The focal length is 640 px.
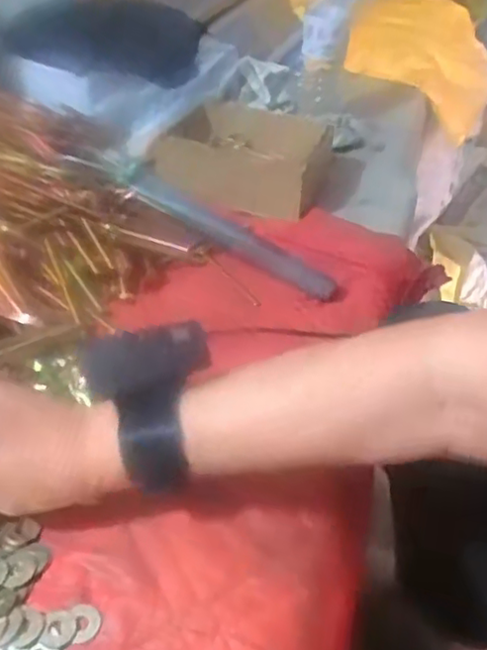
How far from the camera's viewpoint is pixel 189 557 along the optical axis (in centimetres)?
39.3

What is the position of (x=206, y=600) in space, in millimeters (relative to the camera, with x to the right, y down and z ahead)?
(-22, 160, 375)

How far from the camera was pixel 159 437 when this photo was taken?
369 mm

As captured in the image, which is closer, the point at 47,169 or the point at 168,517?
the point at 168,517

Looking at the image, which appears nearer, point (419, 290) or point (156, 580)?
point (156, 580)

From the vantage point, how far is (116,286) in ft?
1.99

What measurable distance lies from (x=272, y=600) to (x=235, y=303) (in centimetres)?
27.9

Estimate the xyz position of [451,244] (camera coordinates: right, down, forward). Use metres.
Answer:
(0.443, -0.172, 1.357)

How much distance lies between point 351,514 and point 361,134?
604 mm

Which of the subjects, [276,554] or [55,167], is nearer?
[276,554]

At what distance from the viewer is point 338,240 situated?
660mm

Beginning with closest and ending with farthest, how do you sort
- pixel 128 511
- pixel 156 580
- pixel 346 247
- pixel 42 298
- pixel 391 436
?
pixel 391 436 < pixel 156 580 < pixel 128 511 < pixel 42 298 < pixel 346 247

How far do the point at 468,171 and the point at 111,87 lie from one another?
1024 mm

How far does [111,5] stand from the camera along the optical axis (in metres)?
0.79

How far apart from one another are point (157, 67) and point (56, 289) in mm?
409

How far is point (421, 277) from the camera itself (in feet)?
2.18

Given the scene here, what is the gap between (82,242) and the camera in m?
0.61

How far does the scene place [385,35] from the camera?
1154 millimetres

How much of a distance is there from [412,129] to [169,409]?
719 millimetres

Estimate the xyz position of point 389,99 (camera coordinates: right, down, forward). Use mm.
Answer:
(223, -345, 970)

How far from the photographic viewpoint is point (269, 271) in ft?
2.00

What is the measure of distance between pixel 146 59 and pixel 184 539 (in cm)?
66.0

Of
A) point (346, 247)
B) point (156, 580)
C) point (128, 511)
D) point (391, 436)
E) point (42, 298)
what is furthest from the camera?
point (346, 247)
